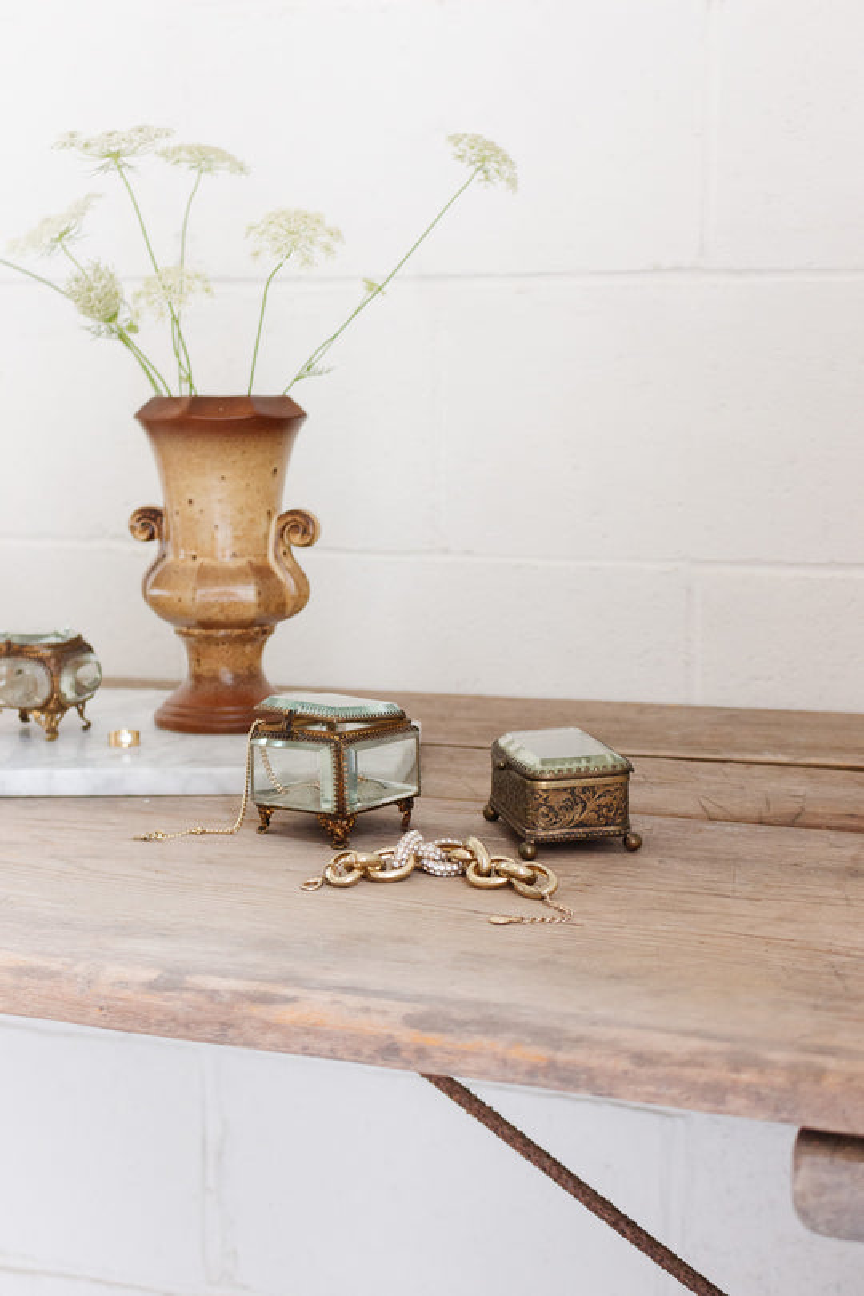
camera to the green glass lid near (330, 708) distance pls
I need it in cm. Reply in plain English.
The distance between the lens and the green glass lid near (330, 708) is 122.8 centimetres.
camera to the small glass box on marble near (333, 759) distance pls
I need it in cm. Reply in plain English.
The distance between the lens and the small glass box on marble near (333, 759) is 121.2 centimetres.
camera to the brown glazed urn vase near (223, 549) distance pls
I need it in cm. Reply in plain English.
The distance between the lens and the brown glazed urn vase near (223, 549) is 139.8 centimetres.
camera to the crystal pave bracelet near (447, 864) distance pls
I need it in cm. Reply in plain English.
The distance between the lens and the crystal pave bracelet near (447, 864) is 118.0 centimetres.
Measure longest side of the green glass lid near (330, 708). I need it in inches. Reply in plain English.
Measured end to end, the green glass lid near (330, 708) is approximately 3.5 inches.
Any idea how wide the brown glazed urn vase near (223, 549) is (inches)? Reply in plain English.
Side to side, the width of the brown glazed urn vase near (223, 549) is about 5.1 inches.
